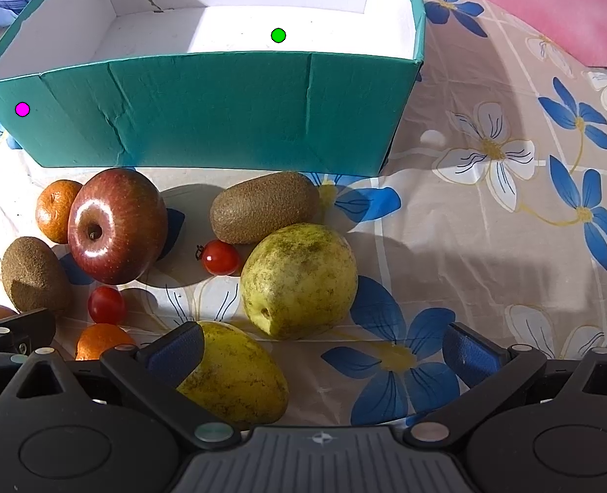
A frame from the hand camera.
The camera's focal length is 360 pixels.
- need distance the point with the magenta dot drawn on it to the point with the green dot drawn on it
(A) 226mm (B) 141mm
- A
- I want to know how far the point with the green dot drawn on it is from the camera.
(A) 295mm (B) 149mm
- A
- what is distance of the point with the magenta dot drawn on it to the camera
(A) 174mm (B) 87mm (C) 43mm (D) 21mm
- A
